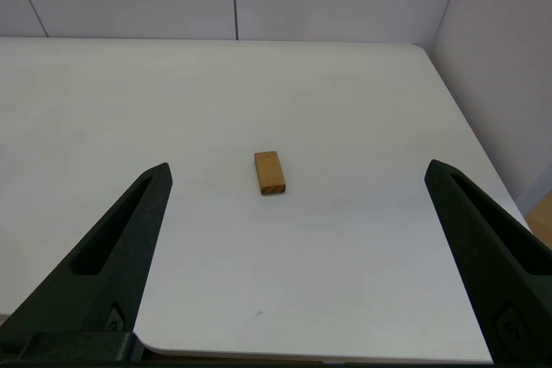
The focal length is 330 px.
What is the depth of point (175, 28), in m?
0.661
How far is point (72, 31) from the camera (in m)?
0.669
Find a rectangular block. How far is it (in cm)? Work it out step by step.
Pixel: (267, 161)
Opposite edges: (257, 175), (281, 170)
Apparent size = √((281 - 257)² + (175 - 170)²) = 25 px
Real size ≈ 3.0 cm
Depth = focal length · real size / apparent size = 330 · 3.0 / 25 = 39.6 cm
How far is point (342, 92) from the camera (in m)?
0.554
